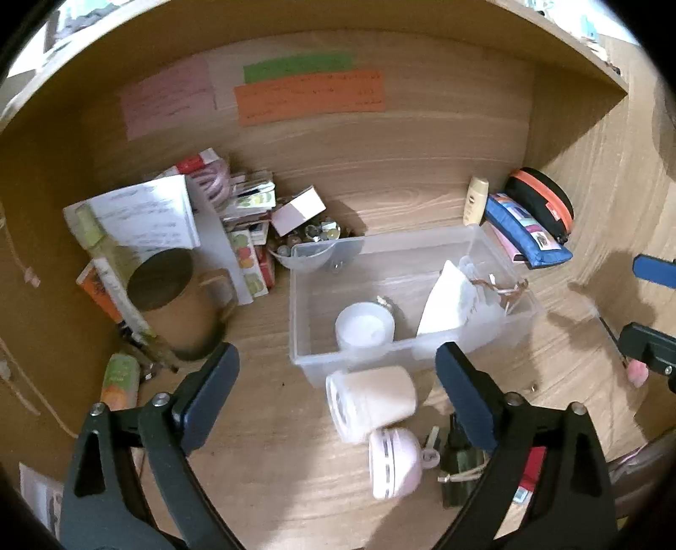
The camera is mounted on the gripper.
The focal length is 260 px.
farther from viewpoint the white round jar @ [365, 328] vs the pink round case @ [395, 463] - The white round jar.
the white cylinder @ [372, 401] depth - 18.8 cm.
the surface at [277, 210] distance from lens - 33.0 cm.
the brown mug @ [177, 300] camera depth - 22.5 cm.
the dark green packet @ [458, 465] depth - 15.5 cm.
